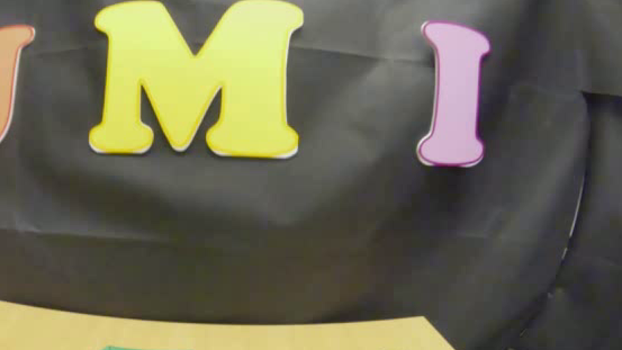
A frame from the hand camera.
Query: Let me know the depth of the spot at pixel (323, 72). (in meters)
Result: The range from the camera to the spot at pixel (323, 72) is 0.603 meters.
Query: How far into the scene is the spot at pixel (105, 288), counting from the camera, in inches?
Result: The distance between the lens and the spot at pixel (105, 288) is 22.2 inches.
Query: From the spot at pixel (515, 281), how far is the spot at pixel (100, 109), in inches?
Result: Going straight from the spot at pixel (515, 281) to the spot at pixel (100, 109) covers 38.7 inches.
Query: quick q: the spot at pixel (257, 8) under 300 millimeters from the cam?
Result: no
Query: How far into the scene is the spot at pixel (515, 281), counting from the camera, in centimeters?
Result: From the lens, the spot at pixel (515, 281) is about 74.9 centimeters away.
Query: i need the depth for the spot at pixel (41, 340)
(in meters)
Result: Looking through the camera, the spot at pixel (41, 340) is about 0.419 meters away.
